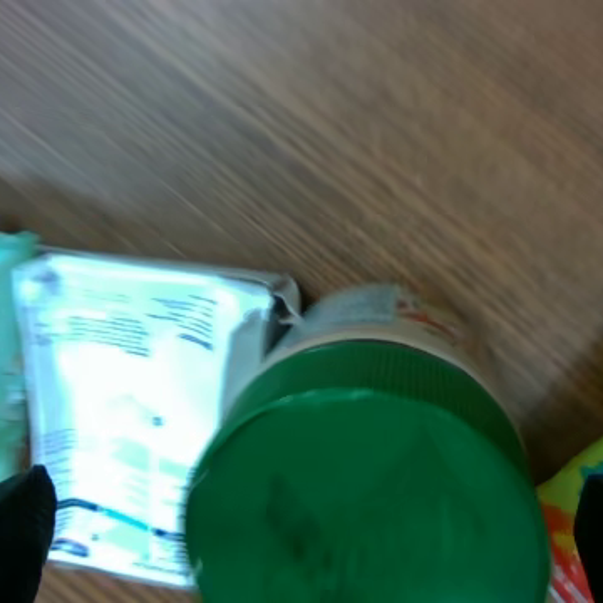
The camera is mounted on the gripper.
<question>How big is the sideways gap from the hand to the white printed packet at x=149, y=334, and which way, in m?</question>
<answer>0.048 m left</answer>
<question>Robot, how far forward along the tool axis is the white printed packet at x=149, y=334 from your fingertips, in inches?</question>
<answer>2.6 in</answer>
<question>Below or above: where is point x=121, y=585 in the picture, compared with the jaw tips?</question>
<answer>below</answer>
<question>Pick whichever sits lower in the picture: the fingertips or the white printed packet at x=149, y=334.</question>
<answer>the fingertips</answer>
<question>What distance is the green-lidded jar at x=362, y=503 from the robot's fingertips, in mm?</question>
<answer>9 mm</answer>
